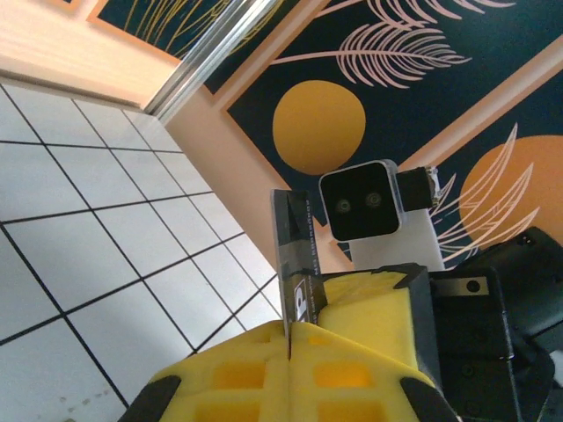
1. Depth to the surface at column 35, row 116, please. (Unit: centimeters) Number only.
42.8
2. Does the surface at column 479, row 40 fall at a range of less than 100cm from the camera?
Yes.
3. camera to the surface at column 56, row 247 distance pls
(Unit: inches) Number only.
13.1
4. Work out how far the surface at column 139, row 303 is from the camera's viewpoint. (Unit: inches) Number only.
14.3
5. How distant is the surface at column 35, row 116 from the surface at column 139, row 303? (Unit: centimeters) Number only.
27.4
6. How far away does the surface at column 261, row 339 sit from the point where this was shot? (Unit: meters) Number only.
0.080
